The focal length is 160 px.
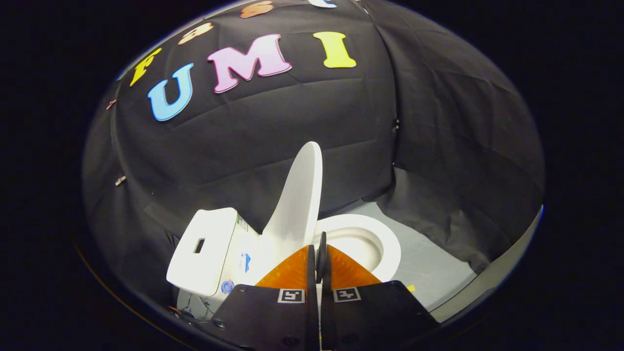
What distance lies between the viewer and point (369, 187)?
1.113m

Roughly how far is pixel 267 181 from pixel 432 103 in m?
1.071

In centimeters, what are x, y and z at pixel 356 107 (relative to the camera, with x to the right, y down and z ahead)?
(22.0, -44.6, 76.2)

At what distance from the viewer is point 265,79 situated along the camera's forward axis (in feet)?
1.874

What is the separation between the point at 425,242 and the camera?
1.980ft

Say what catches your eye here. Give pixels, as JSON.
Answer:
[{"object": "seat ring", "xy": [387, 243]}, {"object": "tank", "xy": [204, 251]}, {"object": "white toilet lid", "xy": [297, 204]}]

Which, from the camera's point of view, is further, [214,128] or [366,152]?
[366,152]

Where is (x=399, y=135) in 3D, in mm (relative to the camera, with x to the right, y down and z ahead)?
(551, -325, 909)

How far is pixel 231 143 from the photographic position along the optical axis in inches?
27.63

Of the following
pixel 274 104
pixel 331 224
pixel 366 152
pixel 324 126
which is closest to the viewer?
pixel 331 224

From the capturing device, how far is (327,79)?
0.642 metres

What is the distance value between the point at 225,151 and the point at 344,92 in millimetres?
716

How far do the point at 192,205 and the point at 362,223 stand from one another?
1059 millimetres

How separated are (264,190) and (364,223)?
62.2cm

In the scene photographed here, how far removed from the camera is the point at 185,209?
2.626 ft

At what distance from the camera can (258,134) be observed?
2.358 ft

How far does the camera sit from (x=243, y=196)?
88.2cm

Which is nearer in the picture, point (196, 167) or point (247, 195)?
point (196, 167)
